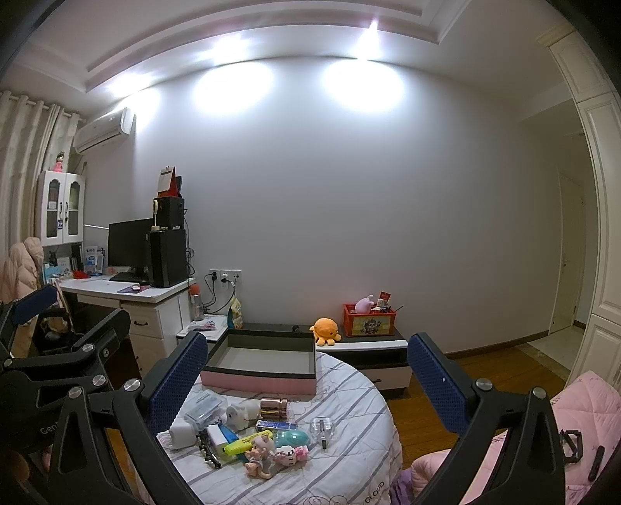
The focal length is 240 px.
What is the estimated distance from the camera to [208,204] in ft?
5.218

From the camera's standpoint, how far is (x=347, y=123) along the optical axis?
149.6 cm

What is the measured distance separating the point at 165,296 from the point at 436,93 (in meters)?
2.562

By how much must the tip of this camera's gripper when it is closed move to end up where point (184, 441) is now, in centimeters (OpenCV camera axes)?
(-21.3, 26.9, 16.4)

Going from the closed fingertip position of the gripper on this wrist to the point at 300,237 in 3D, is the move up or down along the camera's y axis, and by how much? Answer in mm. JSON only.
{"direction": "up", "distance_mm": 232}

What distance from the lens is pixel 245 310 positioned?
66.65 inches

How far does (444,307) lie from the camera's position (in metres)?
1.674

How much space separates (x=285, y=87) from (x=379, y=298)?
1752 mm

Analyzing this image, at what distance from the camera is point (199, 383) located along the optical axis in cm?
49.9

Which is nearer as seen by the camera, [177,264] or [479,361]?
[177,264]

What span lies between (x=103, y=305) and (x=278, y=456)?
1548 millimetres

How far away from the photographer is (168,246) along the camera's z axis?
4.415 feet

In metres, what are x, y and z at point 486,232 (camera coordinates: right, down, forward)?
(1.526, -0.290, 1.580)

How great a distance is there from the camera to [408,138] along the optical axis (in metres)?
1.501

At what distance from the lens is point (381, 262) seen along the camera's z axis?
1.633m

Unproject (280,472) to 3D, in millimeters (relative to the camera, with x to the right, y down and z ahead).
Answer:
(-40, 323, 272)

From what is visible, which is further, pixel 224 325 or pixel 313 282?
pixel 313 282

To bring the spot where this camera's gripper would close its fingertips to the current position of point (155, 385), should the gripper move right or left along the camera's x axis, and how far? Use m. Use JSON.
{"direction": "left", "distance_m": 0.058}

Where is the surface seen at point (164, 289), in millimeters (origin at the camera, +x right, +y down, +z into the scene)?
(-878, 141, 1301)

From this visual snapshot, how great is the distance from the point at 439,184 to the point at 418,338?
1.856m

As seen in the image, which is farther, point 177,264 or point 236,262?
point 236,262

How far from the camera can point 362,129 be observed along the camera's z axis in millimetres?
1501

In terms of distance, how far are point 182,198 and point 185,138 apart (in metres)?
0.541

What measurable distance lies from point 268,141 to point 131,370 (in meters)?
2.079

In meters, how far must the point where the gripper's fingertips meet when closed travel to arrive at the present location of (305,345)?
0.614
